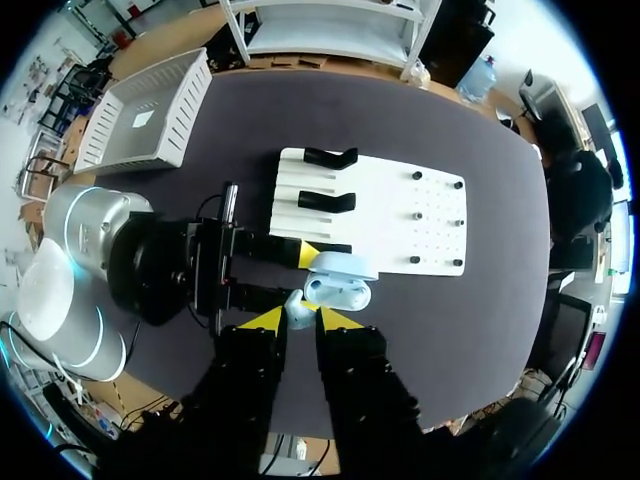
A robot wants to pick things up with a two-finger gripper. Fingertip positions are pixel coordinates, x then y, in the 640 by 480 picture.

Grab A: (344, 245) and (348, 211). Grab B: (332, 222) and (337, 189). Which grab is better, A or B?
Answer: B

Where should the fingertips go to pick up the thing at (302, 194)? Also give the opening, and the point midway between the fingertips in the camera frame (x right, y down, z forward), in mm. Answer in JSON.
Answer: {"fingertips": [[290, 201], [359, 211]], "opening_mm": 89, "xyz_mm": [23, -34, 266]}

